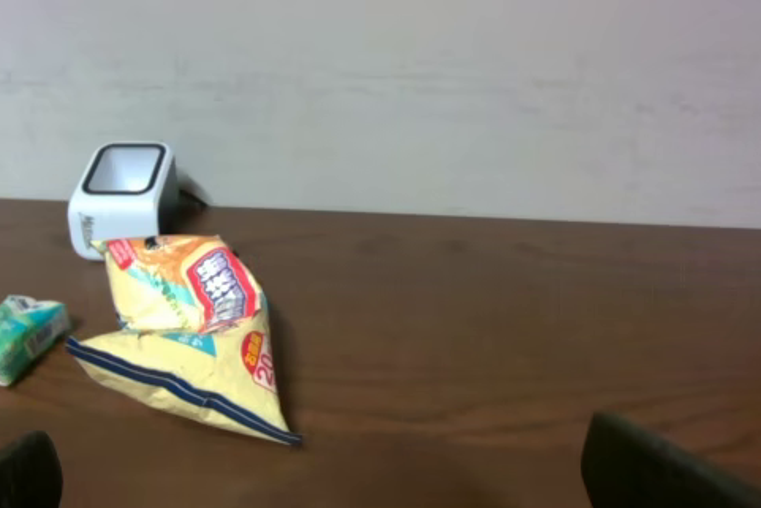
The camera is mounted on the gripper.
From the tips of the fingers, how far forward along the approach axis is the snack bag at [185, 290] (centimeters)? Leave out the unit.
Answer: 26.3
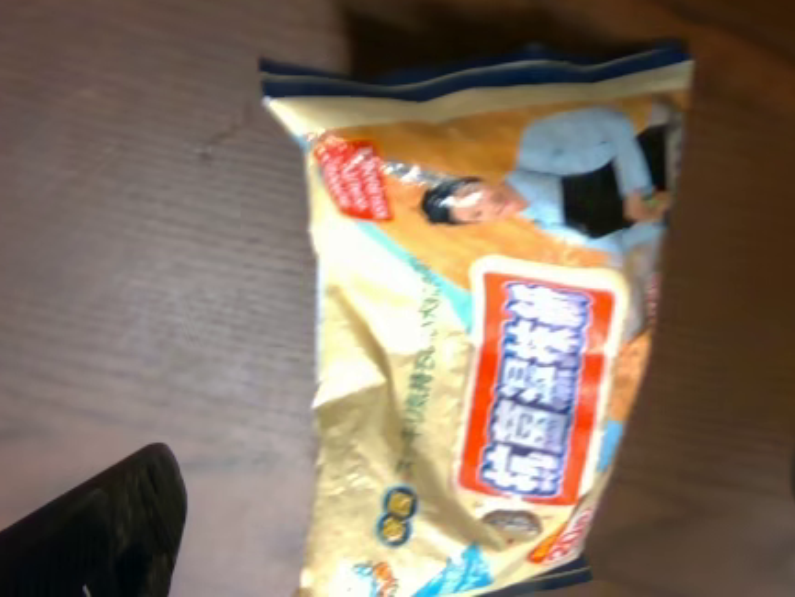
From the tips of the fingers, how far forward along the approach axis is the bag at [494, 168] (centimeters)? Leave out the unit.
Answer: 8.5
